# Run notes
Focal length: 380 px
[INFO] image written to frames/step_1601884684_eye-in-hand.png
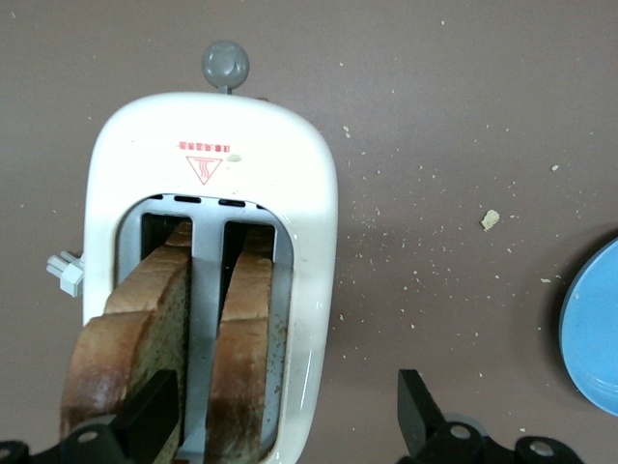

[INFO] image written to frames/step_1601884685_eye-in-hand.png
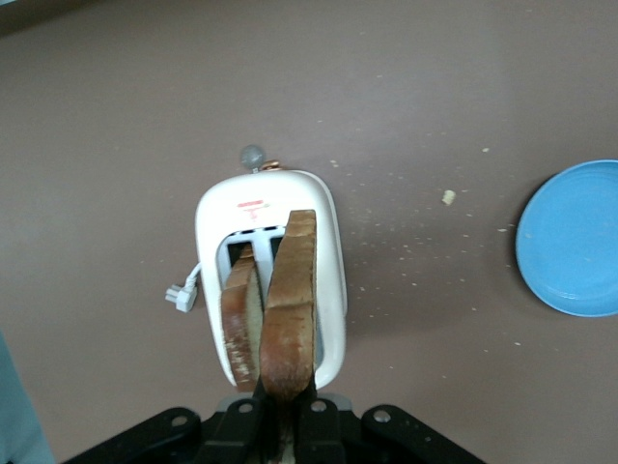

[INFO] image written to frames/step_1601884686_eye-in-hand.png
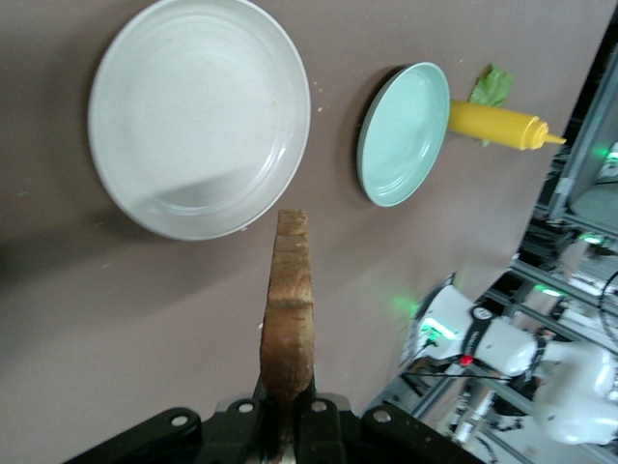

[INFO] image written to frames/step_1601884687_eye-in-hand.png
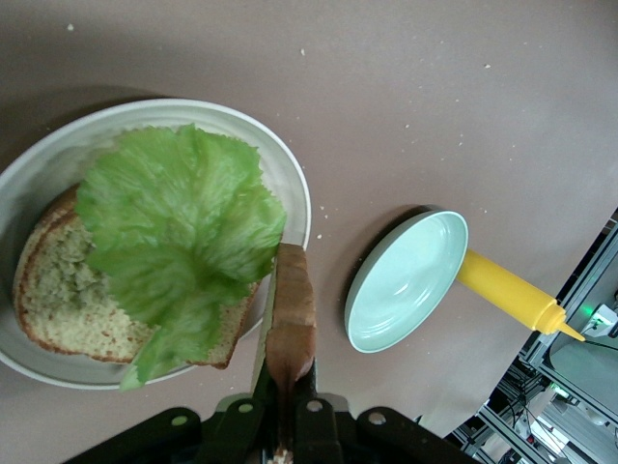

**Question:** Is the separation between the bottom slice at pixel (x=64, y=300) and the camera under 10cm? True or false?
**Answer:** False

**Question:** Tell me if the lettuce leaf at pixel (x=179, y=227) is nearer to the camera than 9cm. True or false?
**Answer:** False

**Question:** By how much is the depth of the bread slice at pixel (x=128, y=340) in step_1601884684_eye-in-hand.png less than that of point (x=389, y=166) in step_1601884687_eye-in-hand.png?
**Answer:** 22.1cm

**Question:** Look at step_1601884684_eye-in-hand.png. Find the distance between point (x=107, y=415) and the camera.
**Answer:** 12.3cm

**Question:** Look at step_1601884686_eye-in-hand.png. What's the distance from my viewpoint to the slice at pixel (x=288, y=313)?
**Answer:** 12.4cm

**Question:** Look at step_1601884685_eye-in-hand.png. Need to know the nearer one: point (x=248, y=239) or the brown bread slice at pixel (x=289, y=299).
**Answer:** The brown bread slice at pixel (x=289, y=299)

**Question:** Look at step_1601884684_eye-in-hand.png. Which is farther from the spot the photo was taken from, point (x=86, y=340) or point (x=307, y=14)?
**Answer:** Point (x=307, y=14)

